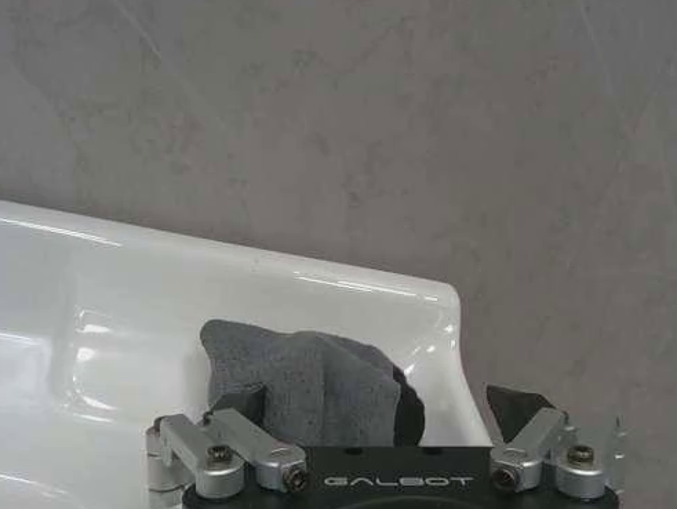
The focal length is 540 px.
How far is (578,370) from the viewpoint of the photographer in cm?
39.5

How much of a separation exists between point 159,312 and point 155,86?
120 millimetres

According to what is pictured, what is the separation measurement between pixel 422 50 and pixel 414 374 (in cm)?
17.8

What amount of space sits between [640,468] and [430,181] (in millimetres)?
331

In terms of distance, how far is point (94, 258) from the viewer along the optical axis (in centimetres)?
28.9

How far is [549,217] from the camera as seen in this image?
1.111 ft

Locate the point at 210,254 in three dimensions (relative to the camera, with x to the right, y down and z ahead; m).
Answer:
(-0.072, 0.000, 0.302)

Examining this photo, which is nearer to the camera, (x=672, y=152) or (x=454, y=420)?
(x=454, y=420)

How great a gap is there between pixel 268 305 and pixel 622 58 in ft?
0.802

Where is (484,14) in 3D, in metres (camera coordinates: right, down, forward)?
(0.077, -0.127, 0.285)

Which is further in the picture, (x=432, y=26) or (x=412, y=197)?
(x=412, y=197)

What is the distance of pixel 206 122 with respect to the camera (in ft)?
0.968

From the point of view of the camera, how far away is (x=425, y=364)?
0.299 meters

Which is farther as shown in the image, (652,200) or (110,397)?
(652,200)

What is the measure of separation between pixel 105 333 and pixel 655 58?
1.127 feet

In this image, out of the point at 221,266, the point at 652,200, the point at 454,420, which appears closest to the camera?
the point at 454,420

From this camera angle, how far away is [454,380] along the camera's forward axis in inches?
11.36

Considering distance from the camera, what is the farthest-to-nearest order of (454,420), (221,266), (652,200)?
(652,200)
(221,266)
(454,420)

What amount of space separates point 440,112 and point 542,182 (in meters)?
0.081

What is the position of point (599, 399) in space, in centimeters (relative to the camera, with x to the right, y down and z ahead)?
(20.5, 11.4, 40.8)

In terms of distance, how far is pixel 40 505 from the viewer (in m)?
0.224

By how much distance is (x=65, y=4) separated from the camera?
265 mm

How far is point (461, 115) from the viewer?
1.005 feet
